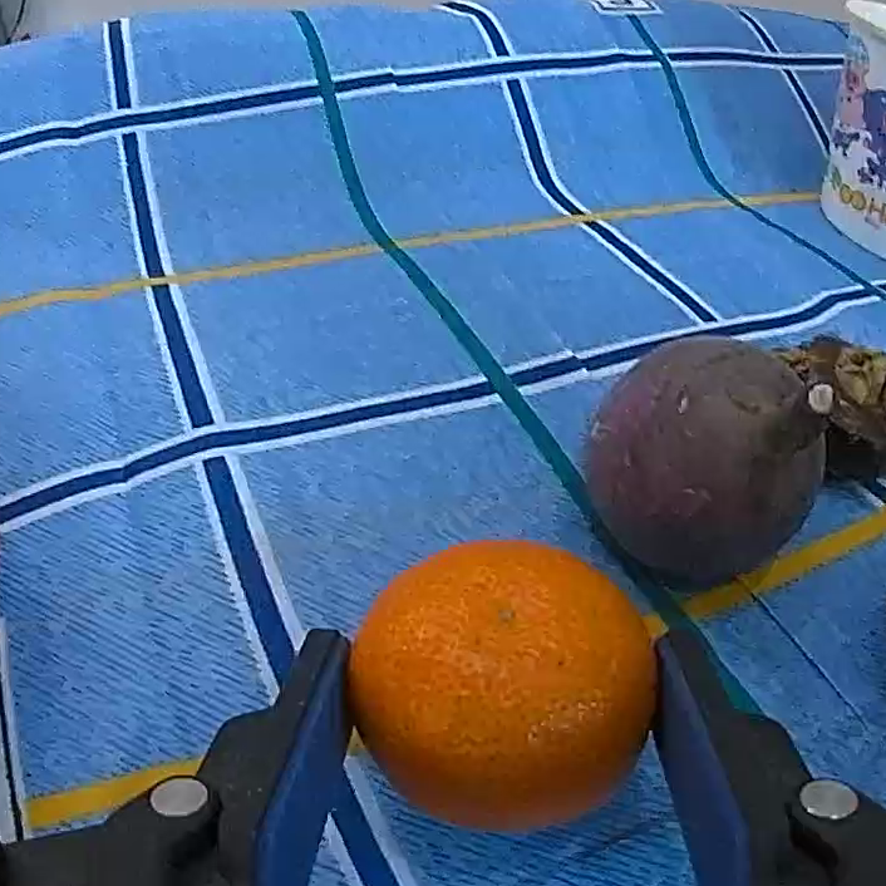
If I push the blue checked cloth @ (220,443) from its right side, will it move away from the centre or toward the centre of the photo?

away from the centre

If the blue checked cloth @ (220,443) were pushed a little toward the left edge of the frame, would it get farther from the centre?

yes

